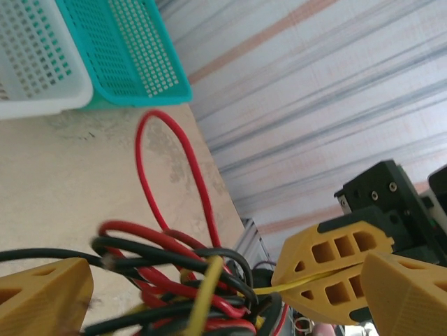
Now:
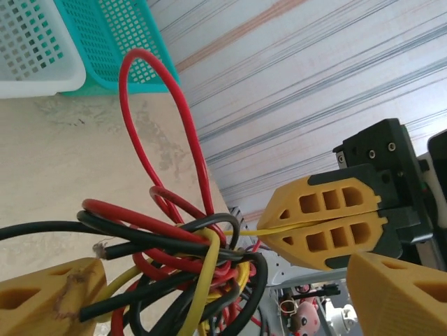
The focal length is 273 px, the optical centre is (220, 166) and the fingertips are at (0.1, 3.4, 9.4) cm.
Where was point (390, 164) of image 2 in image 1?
[395, 204]
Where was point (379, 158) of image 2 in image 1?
[382, 199]
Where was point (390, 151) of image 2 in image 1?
[391, 191]
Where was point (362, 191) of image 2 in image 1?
[374, 234]
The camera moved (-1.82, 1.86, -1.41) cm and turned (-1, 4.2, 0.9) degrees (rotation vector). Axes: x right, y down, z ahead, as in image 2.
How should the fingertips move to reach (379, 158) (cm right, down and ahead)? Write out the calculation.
In image 1: (382, 199)
Lens distortion: small
With the camera's turn undone = (382, 199) rotated by (1, -4.2, -0.9) degrees = (356, 191)
Parallax in y = 191 - 158 = 33 px
Pixels from centre = 191 - 166 = 25 px
Depth = (focal length * move down - pixels from centre * move ahead) / parallax = (273 * 1.86 - 25 * (-1.41)) / 33 = (507.78 - (-35.25)) / 33 = 543.03 / 33 = 16.5 cm
Right of the camera = (x - centre x) * depth / focal length = (379 - 220) * 16.5 / 273 = 9.6 cm
Down from the camera = (y - centre y) * depth / focal length = (158 - 166) * 16.5 / 273 = -0.5 cm
Offset = (right, down, depth) - fingertips = (9.6, -0.5, 16.5) - (0.1, 3.4, 9.4) = (9.5, -3.9, 7.1) cm
If I closed now, would that point be between the fingertips? no
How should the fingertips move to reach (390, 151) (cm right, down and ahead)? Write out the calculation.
In image 1: (391, 191)
Lens distortion: small
With the camera's turn undone = (391, 191) rotated by (1, -4.2, -0.9) degrees = (364, 183)
Parallax in y = 183 - 151 = 32 px
Pixels from centre = 183 - 166 = 17 px
Depth = (focal length * move down - pixels from centre * move ahead) / parallax = (273 * 1.86 - 17 * (-1.41)) / 32 = (507.78 - (-23.97)) / 32 = 531.75 / 32 = 16.6 cm
Right of the camera = (x - centre x) * depth / focal length = (390 - 220) * 16.6 / 273 = 10.3 cm
Down from the camera = (y - centre y) * depth / focal length = (151 - 166) * 16.6 / 273 = -0.9 cm
Offset = (right, down, depth) - fingertips = (10.3, -0.9, 16.6) - (0.1, 3.4, 9.4) = (10.2, -4.3, 7.2) cm
If I closed now, would that point be between the fingertips? no
